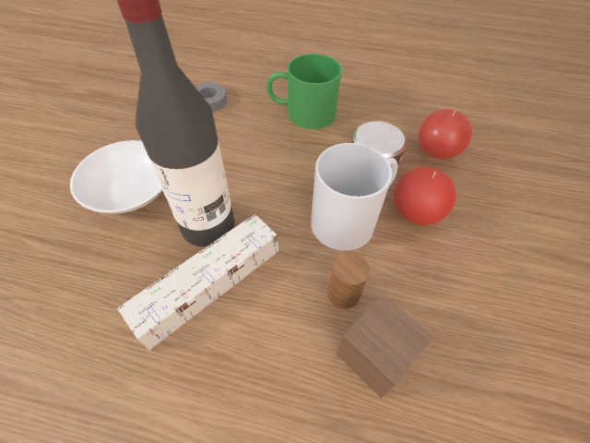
**Question:** How much deeper does the mug near 310,98 sit in the image than the cylinder near 348,280?
**Answer:** 7.6 in

**Question:** How far does the camera sit from the spot at 322,69?
**Answer:** 25.0 in

**Question:** So how far is the cylinder near 348,280 from the mug near 310,98?
**Answer:** 12.9 in

**Question:** Which is the far one, the spot at 231,413 or the spot at 253,240?
**Answer:** the spot at 253,240

